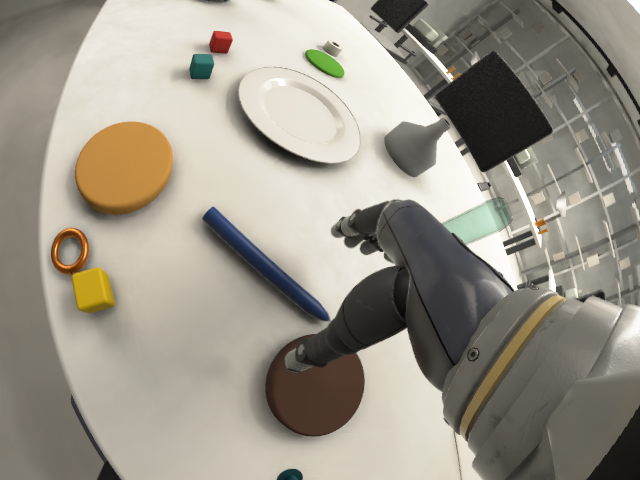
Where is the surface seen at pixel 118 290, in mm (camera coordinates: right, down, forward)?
(-158, 40, 146)

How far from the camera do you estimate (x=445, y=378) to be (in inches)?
2.48

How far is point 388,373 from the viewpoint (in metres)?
0.26

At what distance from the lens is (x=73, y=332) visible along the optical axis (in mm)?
112

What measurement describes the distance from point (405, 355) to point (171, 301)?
0.27 metres

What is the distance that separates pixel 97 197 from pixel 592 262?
485.8 centimetres

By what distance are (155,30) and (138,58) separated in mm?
102

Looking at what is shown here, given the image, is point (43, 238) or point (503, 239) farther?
point (503, 239)

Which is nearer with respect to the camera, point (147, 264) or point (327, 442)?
point (147, 264)

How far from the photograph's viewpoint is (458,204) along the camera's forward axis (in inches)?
21.08

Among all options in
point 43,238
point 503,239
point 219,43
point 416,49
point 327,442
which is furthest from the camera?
point 416,49

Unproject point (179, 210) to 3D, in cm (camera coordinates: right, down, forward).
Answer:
(-12.6, -2.6, 19.6)

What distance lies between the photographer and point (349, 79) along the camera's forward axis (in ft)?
1.54

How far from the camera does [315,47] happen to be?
1.509 feet

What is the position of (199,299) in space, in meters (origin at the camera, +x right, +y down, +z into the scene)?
(-0.099, 0.049, 0.182)

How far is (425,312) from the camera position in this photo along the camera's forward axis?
0.07m

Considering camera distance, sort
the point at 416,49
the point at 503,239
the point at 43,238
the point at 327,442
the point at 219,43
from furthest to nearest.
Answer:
the point at 416,49, the point at 503,239, the point at 219,43, the point at 327,442, the point at 43,238

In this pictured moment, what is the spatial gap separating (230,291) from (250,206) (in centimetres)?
8.7

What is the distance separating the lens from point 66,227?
0.13 metres

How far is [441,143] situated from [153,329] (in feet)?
2.56

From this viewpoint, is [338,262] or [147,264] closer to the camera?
[147,264]

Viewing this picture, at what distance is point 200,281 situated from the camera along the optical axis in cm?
18.8

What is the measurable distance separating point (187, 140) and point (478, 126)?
1151mm
